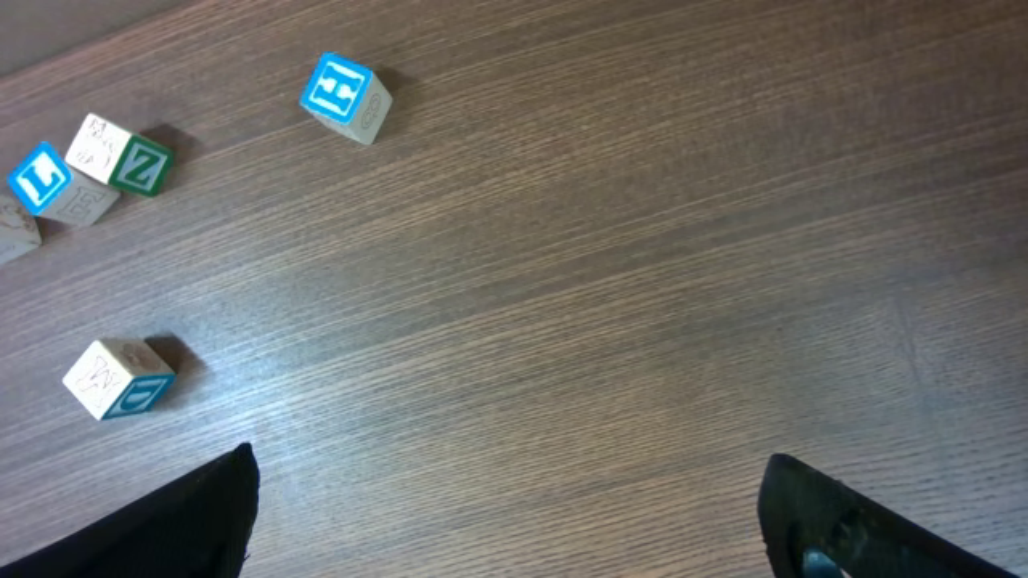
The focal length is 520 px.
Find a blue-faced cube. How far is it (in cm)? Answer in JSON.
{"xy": [347, 101], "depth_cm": 25.9}
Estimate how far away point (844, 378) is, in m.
0.25
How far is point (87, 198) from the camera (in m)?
0.29
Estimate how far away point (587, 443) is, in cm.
25.7
